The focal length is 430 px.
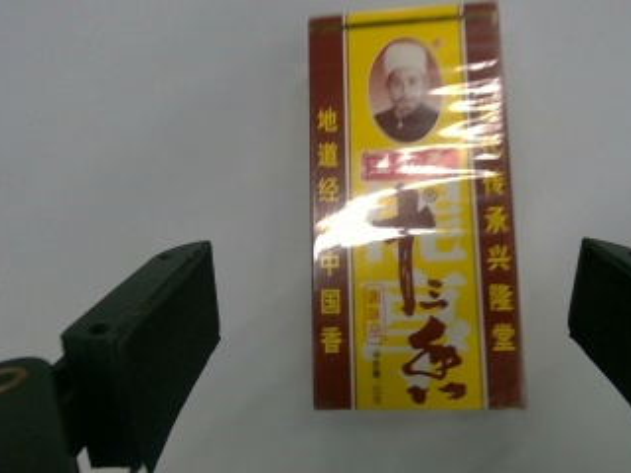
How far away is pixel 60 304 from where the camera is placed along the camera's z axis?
164 millimetres

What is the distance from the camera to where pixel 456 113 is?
0.12m

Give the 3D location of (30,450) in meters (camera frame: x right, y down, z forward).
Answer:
(-0.033, 0.025, 0.052)

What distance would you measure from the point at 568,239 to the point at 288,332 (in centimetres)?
9.8

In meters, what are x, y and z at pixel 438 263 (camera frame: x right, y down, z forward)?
(0.035, 0.008, 0.118)

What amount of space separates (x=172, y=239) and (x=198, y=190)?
20mm

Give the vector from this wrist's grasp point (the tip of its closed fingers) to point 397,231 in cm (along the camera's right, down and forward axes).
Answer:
(0.5, -0.9, 0.9)

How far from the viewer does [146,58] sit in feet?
0.56

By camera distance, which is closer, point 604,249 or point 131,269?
point 604,249

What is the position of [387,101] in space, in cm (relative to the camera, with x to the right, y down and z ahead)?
(2.2, -4.0, 12.7)

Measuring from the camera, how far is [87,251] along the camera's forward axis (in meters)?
0.17

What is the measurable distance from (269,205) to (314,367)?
0.06 meters

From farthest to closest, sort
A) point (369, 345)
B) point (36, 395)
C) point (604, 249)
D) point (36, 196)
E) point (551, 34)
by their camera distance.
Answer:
point (36, 196) → point (551, 34) → point (369, 345) → point (604, 249) → point (36, 395)

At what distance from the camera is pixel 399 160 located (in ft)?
0.41

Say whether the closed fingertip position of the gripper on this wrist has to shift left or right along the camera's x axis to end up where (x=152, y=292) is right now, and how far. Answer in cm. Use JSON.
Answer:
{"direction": "left", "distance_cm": 4.7}

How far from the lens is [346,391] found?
11.9cm

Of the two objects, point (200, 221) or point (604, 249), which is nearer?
point (604, 249)

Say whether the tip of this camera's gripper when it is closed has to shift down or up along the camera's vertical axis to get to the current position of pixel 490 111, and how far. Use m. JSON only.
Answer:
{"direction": "up", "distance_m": 0.044}

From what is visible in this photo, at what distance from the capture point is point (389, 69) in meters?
0.13

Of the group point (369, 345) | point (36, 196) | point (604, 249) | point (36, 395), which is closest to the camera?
point (36, 395)

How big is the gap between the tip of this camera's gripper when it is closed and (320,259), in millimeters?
21

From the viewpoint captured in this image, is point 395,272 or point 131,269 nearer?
point 395,272

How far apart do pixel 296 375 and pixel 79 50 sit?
152mm

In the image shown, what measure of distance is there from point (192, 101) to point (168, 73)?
0.051 feet

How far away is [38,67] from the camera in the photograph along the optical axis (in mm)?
179

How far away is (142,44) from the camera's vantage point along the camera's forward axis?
6.75 inches

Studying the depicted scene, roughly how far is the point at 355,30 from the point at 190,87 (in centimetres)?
6.9
